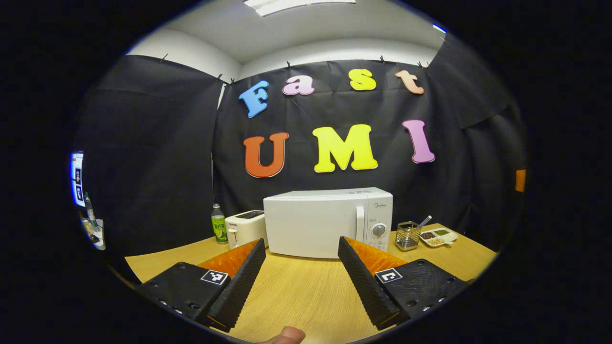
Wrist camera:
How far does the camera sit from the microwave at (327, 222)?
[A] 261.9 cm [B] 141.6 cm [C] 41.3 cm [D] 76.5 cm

C

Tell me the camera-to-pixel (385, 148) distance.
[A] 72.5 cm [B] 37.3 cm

A

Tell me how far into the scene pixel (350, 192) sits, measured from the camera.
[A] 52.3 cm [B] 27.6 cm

A

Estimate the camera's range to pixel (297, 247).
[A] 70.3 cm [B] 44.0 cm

B

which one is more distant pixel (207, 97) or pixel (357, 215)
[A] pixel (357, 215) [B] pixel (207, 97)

B

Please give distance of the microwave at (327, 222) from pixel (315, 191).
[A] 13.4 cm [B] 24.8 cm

B

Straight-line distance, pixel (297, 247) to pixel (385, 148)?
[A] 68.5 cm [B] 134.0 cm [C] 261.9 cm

A

